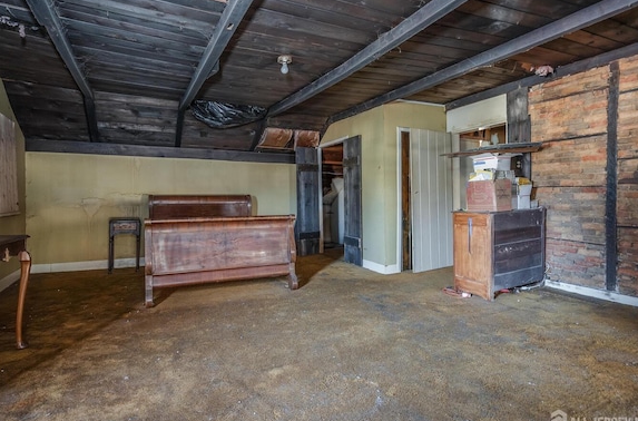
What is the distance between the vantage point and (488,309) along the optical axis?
3036 millimetres

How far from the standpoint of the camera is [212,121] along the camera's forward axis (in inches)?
182

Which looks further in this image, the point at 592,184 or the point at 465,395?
the point at 592,184

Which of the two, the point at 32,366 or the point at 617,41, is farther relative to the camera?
the point at 617,41

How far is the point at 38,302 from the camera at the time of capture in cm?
323

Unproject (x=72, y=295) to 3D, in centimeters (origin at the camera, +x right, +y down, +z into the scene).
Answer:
(-258, 89, 349)

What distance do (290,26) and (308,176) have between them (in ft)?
11.0

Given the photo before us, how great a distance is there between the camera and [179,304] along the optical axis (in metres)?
3.23

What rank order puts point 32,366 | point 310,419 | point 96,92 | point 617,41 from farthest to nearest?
point 96,92 → point 617,41 → point 32,366 → point 310,419

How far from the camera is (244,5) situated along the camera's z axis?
2072 millimetres

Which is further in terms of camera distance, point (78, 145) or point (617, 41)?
point (78, 145)

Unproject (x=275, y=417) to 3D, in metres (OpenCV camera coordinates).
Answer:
(-0.20, 0.96, 1.57)

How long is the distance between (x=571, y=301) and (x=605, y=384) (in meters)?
1.65

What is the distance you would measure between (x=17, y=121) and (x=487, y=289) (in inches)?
230

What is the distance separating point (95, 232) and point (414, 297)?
450 centimetres

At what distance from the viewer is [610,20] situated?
8.60 ft

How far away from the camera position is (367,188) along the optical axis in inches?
189

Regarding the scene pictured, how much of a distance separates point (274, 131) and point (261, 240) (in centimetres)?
233

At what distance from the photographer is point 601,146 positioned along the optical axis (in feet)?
10.7

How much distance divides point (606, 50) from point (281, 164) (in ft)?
14.9

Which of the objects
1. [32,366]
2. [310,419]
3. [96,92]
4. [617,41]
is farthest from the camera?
[96,92]

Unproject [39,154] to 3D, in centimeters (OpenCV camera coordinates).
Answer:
(-388, -78, 461)

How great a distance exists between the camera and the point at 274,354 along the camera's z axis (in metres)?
2.19
